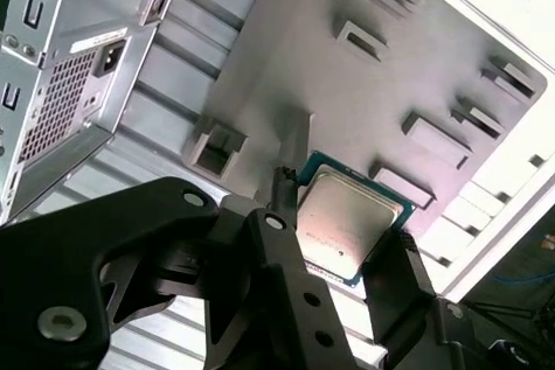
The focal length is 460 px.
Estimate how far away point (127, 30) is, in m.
0.268
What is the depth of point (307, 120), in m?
0.346
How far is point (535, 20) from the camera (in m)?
0.330
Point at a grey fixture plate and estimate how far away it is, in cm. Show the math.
Location: (289, 68)
Endpoints: (236, 43), (483, 163)
Size in pixels = sqrt((483 - 236)**2 + (163 - 43)**2) = 275 px
Real size ~ 21.6 cm
Depth = focal length * real size / size in pixels = 460 * 21.6 / 275 = 36.1 cm
